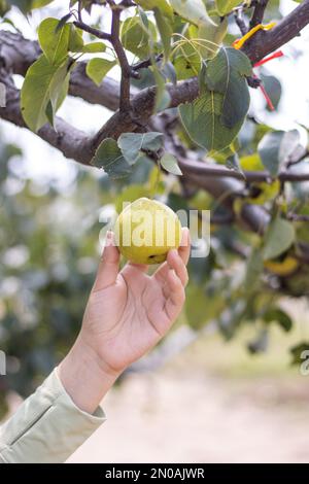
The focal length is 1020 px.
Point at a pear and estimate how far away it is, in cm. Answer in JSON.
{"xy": [147, 231], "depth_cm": 107.3}
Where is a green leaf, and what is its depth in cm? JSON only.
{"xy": [230, 82], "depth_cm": 100.8}
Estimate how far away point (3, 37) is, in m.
1.321
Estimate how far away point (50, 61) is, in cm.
105.2
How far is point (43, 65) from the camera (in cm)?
105.9
